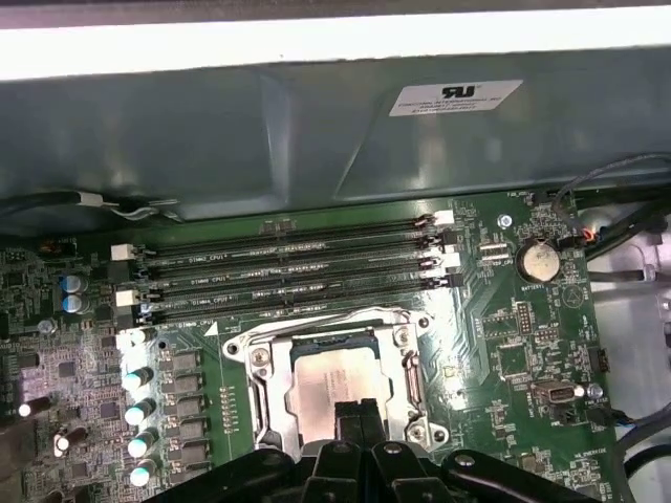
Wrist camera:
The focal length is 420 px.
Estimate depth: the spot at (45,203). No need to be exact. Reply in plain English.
That's 14 cm.
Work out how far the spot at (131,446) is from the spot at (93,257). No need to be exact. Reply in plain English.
Estimated: 9 cm.
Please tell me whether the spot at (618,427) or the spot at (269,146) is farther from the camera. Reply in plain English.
The spot at (618,427) is further.
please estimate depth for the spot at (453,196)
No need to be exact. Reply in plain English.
I'd estimate 22 cm.
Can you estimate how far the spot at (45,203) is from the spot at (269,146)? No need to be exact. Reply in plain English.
Straight line: 8 cm.
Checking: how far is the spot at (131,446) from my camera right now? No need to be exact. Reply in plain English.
18 cm from the camera.
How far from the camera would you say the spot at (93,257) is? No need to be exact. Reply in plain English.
It's roughly 19 cm from the lens.
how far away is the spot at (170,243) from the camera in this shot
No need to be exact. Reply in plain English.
Depth: 20 cm.
